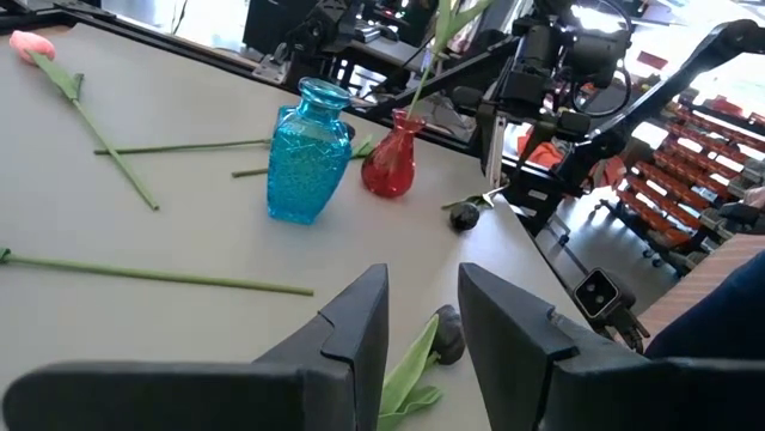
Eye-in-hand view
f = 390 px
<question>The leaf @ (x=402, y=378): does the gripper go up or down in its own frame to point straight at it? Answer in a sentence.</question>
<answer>You'd move down.</answer>
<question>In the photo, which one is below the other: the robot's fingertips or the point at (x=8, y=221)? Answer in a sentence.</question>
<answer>In the photo, the robot's fingertips are below the point at (x=8, y=221).</answer>
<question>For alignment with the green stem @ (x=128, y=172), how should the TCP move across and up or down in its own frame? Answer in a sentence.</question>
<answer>Go 239 millimeters left and 22 millimeters down.</answer>
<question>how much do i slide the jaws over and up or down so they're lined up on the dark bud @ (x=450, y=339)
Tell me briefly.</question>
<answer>Just 37 millimeters right and 124 millimeters down.</answer>
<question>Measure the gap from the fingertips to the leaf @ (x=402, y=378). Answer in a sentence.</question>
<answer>It's 159 millimeters.</answer>
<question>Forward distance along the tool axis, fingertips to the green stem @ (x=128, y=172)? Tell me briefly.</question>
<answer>Roughly 236 millimeters ahead of the tips.</answer>
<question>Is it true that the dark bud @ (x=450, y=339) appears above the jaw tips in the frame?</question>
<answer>No.</answer>
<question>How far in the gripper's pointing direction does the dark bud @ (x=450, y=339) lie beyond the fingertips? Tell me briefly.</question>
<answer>Estimated 141 millimeters.</answer>
